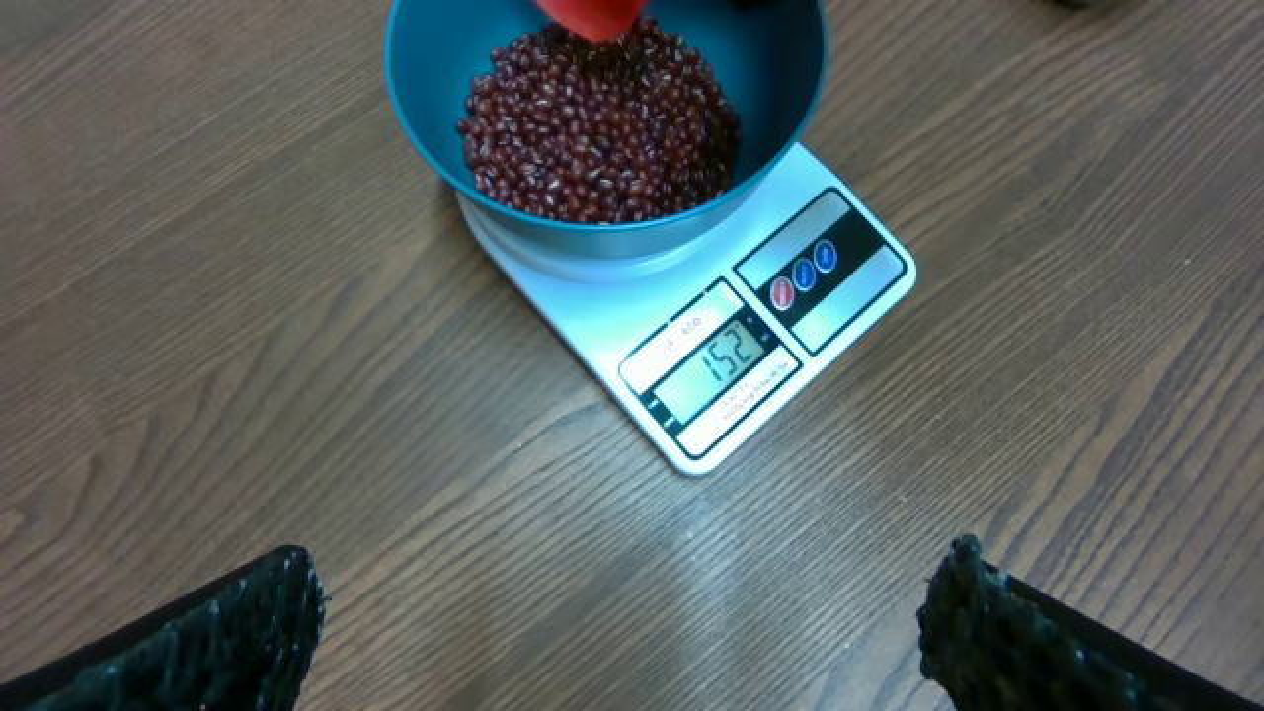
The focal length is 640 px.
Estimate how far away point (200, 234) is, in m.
0.333
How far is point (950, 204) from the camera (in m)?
0.332
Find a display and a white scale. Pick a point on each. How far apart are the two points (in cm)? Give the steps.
Display: pixel (704, 376), depth ≈ 28.9 cm
White scale: pixel (708, 324), depth ≈ 29.3 cm
Offset across the image ≈ 2.3 cm
Depth offset = 29.3 − 28.9 = 0.4 cm
Total distance = √(offset across the image² + depth offset²) = √(2.3² + 0.4²) = 2.3 cm
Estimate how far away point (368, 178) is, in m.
0.341
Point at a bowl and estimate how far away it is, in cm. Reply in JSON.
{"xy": [761, 40], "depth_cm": 28.4}
